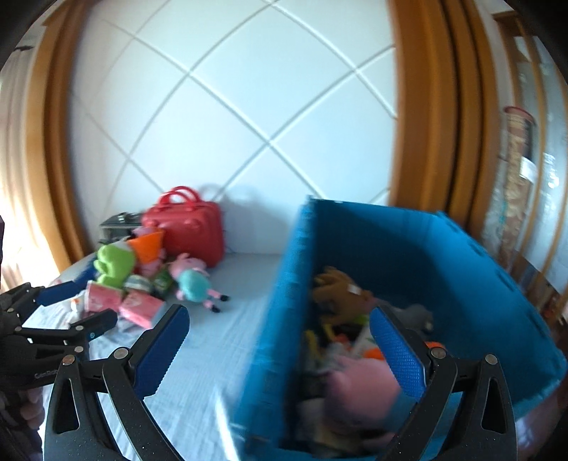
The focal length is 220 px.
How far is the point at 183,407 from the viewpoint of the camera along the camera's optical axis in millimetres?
322

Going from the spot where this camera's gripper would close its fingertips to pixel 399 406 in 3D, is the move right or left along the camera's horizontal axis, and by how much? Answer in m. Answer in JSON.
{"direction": "right", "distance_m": 0.120}

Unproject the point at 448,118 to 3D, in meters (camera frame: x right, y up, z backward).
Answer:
(0.544, 0.401, -0.464)

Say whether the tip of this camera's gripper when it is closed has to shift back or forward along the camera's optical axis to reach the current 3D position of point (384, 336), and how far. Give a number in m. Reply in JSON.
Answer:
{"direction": "back", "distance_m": 0.038}

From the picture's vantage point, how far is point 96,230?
34.07 inches

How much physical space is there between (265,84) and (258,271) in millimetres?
657

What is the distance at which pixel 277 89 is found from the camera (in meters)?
0.60

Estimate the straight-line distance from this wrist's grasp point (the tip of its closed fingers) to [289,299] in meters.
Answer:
0.09

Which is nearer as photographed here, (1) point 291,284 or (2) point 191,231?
(1) point 291,284

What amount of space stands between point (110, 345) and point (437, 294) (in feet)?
2.89

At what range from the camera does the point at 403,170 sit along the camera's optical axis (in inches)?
23.74

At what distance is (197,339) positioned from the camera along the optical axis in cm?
49.4

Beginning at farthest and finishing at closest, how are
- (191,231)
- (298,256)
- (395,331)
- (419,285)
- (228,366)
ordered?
(191,231), (419,285), (228,366), (298,256), (395,331)

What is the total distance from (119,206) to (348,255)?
0.98m

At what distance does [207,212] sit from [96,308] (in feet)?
1.57

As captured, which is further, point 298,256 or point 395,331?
point 298,256

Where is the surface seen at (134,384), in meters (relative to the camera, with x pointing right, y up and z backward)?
(-0.052, -0.051, -0.053)

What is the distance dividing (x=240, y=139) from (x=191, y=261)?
17.40 inches

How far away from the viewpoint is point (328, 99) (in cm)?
61.2

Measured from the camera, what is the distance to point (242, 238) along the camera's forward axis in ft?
2.83

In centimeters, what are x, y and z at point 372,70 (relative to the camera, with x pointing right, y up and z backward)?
(32.6, 60.5, -54.2)

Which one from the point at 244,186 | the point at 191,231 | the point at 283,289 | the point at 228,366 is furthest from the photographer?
the point at 244,186

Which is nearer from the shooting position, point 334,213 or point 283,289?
point 283,289

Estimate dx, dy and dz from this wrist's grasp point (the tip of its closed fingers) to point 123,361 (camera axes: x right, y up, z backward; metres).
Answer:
(-0.062, -0.010, 0.070)

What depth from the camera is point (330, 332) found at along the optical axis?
41.0cm

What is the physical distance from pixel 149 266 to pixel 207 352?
35.3 cm

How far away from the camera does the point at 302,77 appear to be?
580 mm
